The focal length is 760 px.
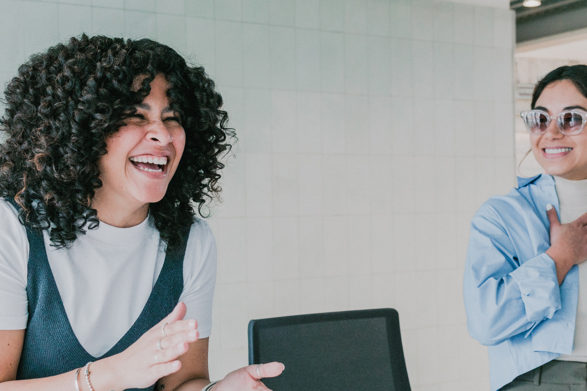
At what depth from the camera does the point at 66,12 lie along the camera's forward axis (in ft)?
10.3

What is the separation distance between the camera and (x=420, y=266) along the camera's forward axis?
12.8 ft

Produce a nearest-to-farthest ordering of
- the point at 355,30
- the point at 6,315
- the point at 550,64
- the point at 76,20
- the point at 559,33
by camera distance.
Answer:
the point at 6,315, the point at 76,20, the point at 355,30, the point at 559,33, the point at 550,64

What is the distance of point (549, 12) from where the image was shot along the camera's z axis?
17.4ft

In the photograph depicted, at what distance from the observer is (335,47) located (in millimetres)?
3703

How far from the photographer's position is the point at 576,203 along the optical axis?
197cm

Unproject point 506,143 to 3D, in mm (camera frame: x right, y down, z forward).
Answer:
(1180, -289, 4137)

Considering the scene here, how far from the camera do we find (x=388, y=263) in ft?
12.5

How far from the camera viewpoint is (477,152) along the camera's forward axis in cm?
406

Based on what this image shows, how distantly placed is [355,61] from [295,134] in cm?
51

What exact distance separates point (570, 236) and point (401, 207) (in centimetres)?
204

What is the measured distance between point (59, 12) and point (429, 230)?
2060mm

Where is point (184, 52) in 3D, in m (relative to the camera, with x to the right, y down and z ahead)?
(-0.48, -0.63, 3.36)

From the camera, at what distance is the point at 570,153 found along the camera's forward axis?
1924 mm

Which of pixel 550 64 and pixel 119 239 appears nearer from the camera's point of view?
pixel 119 239

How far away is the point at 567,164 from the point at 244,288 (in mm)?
1873

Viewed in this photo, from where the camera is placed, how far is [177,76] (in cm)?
151

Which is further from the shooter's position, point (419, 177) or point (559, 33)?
point (559, 33)

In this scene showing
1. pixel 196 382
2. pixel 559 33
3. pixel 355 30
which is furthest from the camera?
pixel 559 33

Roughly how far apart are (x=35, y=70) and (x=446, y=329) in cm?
291

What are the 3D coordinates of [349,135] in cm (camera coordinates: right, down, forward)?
(28, -30, 373)

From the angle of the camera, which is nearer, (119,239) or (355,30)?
(119,239)

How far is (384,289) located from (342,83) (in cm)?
105
